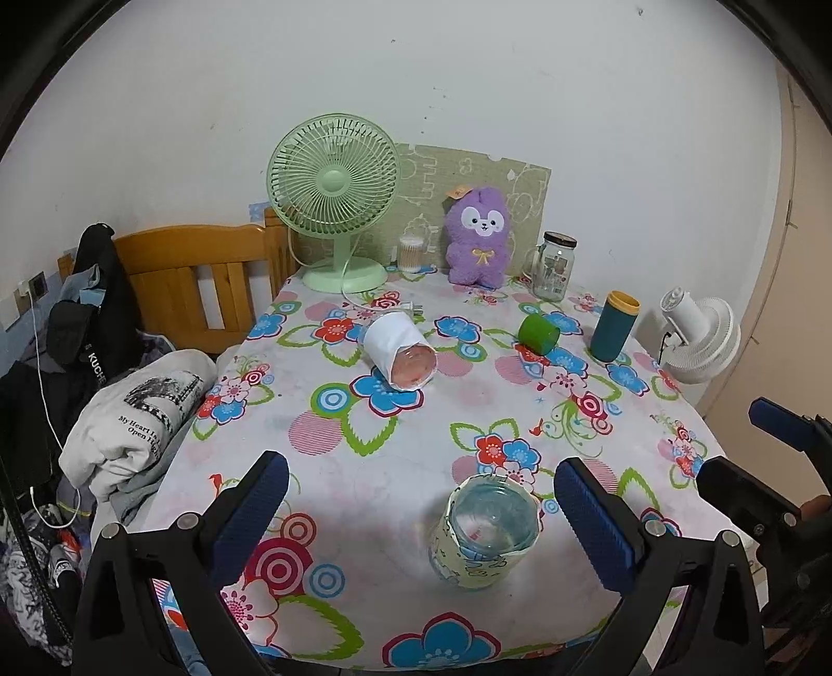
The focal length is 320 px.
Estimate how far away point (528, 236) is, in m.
0.693
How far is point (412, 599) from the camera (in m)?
0.182
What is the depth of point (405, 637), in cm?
15.6
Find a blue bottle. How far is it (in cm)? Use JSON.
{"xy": [614, 327], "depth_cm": 42.7}
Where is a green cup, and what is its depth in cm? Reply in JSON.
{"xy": [538, 334], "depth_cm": 43.9}
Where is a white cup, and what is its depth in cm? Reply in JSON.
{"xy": [400, 354], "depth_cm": 33.5}
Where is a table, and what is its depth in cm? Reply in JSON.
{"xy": [363, 468], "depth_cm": 27.7}
